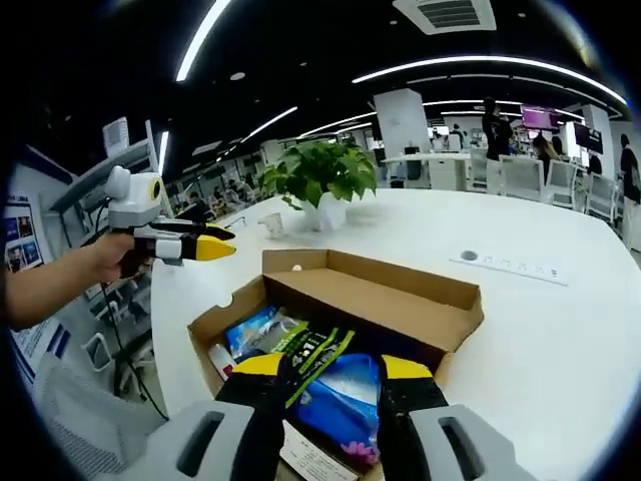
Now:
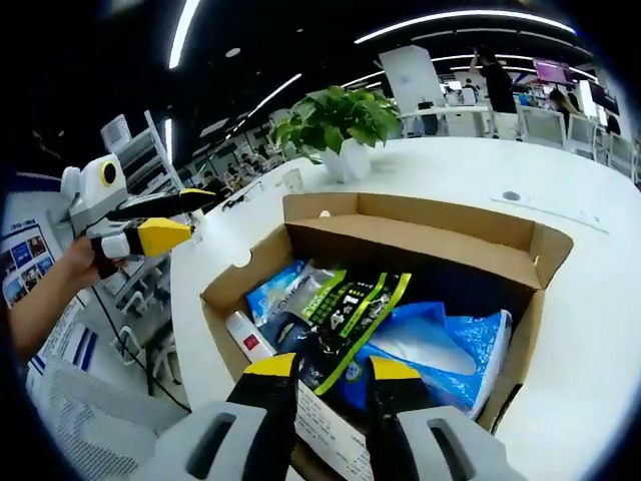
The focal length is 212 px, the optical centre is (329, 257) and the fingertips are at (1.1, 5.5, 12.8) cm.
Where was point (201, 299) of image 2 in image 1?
[189, 330]
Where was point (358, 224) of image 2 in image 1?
[323, 282]
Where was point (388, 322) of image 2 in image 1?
[333, 365]
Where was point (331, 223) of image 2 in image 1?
[300, 280]
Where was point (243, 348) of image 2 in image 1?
[222, 374]
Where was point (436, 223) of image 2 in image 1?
[390, 284]
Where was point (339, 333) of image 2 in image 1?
[297, 370]
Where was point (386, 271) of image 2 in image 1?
[338, 326]
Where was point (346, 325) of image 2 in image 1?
[303, 364]
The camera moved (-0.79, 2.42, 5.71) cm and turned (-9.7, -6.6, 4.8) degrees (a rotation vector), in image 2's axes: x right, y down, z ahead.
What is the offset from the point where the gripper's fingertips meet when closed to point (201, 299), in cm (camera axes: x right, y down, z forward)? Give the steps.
Same point in image 1: (189, 330)
Lens distortion: too large to triangulate
Depth by eye ≈ 21.8 cm
Right of the camera ≈ -15.3 cm
Down from the camera ≈ 5.0 cm
Offset = (right, down, depth) - fingertips = (-15.3, 5.0, 21.8) - (1.1, 5.5, 12.8) = (-16.4, -0.5, 9.0) cm
Between the fingers? no
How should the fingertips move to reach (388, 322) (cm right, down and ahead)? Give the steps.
Same point in image 1: (333, 365)
Lens distortion: too large to triangulate
Depth by eye ≈ 13.9 cm
Right of the camera ≈ 4.1 cm
Down from the camera ≈ 4.5 cm
Offset = (right, down, depth) - fingertips = (4.1, 4.5, 13.9) - (1.1, 5.5, 12.8) = (3.0, -1.0, 1.1) cm
Between the fingers? maybe
